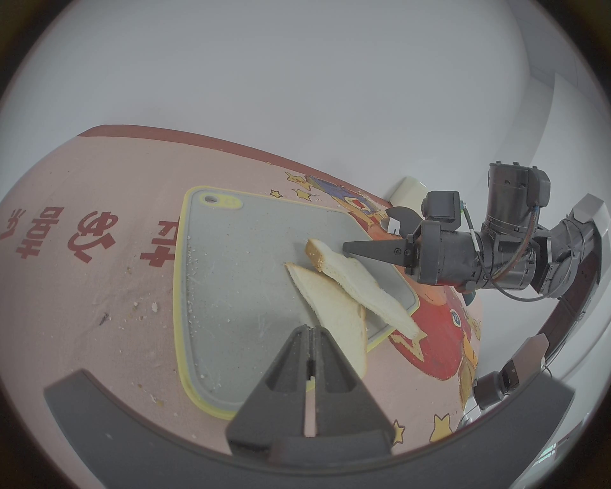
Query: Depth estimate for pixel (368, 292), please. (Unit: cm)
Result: 11.2 cm
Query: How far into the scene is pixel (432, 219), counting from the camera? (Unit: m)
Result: 0.143 m
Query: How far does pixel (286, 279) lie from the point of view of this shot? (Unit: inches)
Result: 5.1 in
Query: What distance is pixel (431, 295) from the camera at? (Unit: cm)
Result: 23.7 cm
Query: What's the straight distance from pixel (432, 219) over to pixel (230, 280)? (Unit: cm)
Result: 19.1 cm
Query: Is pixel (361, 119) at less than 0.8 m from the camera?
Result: yes
